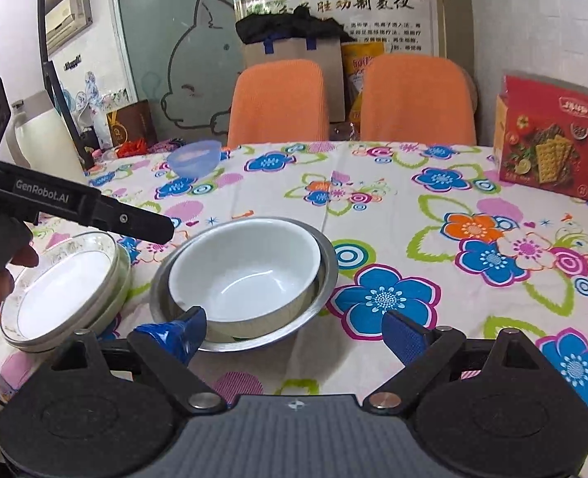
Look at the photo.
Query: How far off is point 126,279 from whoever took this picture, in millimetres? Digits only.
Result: 274
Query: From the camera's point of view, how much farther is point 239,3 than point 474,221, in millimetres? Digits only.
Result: 848
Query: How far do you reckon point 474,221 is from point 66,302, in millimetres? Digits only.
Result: 471
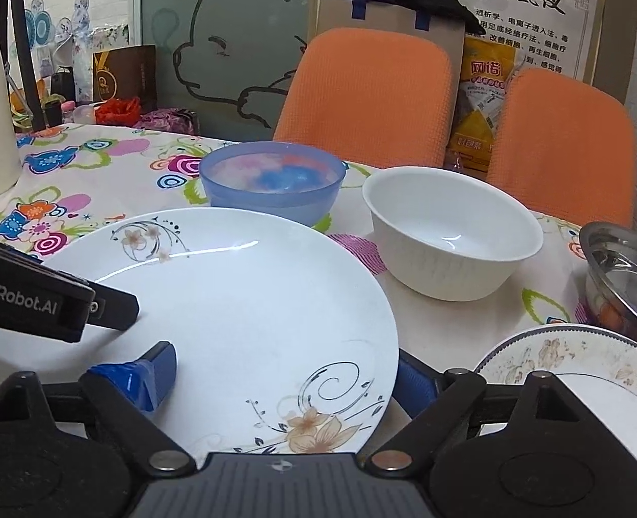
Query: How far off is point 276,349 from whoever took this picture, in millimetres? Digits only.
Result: 156
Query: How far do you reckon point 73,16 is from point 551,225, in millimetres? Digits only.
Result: 2237
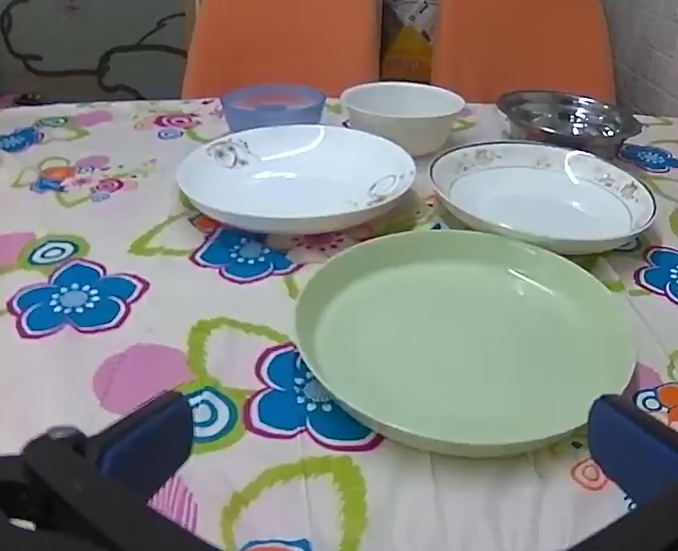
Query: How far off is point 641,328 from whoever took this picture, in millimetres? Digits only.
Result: 331
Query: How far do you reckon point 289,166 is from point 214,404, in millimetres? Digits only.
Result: 277
